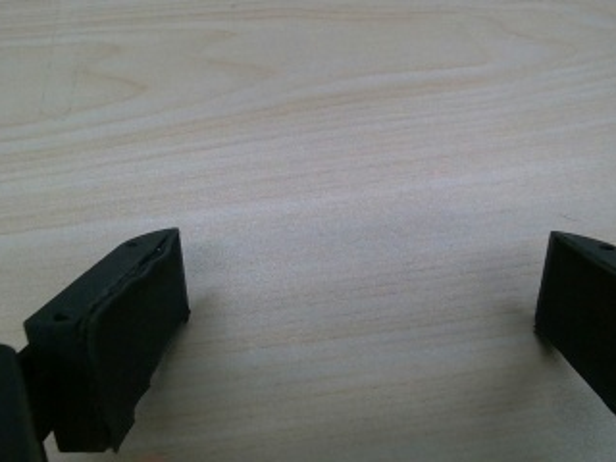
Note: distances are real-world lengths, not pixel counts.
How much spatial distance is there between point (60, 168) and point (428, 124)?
11.1 centimetres

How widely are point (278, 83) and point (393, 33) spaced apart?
4.7 centimetres

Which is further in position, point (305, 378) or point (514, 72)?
point (514, 72)

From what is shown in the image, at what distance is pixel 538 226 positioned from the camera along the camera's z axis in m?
0.109

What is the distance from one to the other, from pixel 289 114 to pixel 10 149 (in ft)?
0.281

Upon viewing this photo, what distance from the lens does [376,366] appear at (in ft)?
0.311

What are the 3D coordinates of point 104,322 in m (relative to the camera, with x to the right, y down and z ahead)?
(-0.030, 0.014, 0.063)

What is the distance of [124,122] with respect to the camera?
13.3cm

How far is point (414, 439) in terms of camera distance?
87mm

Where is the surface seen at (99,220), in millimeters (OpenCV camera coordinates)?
(-57, -3, 117)

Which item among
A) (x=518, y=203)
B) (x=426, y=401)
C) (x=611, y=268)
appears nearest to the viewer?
(x=611, y=268)

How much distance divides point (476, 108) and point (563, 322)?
0.076 metres

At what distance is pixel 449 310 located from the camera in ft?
0.327

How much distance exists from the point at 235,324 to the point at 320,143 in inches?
2.30

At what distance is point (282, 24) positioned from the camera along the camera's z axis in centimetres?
15.2

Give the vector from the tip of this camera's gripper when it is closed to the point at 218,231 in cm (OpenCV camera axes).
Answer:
(-3.8, -0.7, 0.0)

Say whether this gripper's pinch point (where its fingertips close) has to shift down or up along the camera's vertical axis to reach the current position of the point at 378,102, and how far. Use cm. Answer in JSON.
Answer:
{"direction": "up", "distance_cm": 4.8}

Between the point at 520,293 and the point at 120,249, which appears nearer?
the point at 120,249

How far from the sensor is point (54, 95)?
140mm

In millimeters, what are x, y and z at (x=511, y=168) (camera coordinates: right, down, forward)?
(59, -18, 118)

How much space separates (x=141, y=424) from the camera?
0.302 ft

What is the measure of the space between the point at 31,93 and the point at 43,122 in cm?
1.5

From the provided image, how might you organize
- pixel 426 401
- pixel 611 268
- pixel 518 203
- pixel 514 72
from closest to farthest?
pixel 611 268, pixel 426 401, pixel 518 203, pixel 514 72

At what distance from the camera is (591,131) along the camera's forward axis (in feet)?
0.404

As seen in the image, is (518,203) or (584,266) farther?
(518,203)

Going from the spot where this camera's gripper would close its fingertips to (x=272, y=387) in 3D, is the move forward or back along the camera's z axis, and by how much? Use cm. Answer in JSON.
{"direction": "back", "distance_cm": 1.9}

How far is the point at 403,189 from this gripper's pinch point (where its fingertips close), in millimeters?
23
